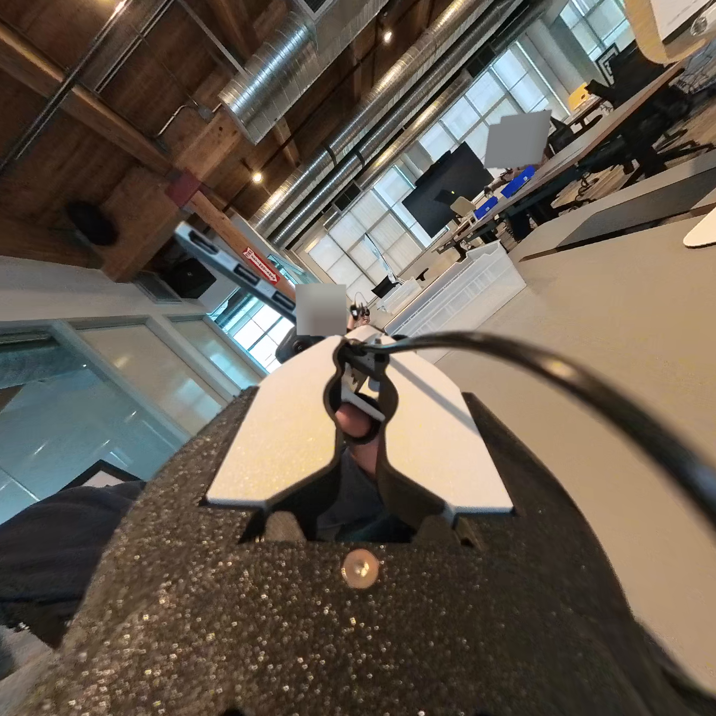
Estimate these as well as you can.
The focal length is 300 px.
Q1. how far away is the grey table @ [600, 310] from the camera in this shot
A1. 0.34 m.

Q2. how far away is pixel [486, 25] from the camera in this shot
A2. 4.86 m.

Q3. how far away is pixel [30, 310] from the camera in this shot
A3. 2.10 m.

